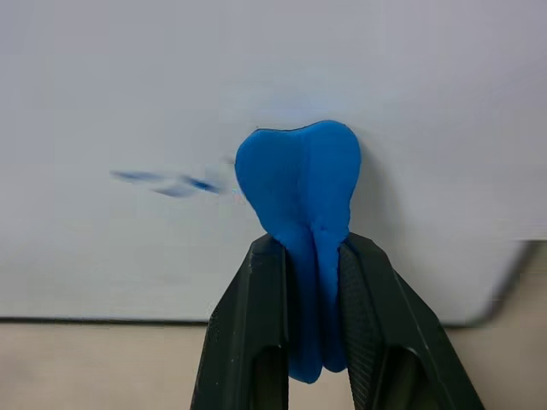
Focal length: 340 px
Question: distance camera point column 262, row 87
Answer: 9.6 centimeters.

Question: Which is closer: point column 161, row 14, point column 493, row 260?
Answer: Point column 161, row 14.

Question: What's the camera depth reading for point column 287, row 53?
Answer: 9.1 centimeters.

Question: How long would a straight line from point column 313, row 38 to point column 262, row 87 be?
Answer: 1.9 centimeters.

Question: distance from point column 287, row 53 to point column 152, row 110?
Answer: 4.3 centimeters.

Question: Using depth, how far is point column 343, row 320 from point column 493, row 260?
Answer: 7.4 centimeters.

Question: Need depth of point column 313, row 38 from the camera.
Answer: 8.8 centimeters.

